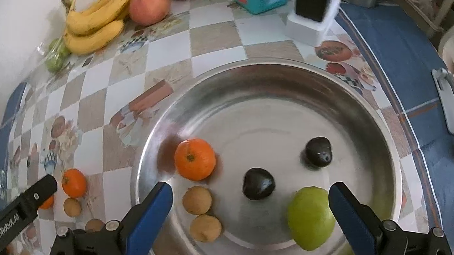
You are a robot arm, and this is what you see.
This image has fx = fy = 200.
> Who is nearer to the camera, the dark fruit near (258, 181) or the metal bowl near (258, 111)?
dark fruit
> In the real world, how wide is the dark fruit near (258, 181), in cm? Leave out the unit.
2.5
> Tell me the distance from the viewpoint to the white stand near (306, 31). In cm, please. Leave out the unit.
21.2
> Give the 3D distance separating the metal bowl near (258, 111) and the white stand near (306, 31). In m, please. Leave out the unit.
0.119
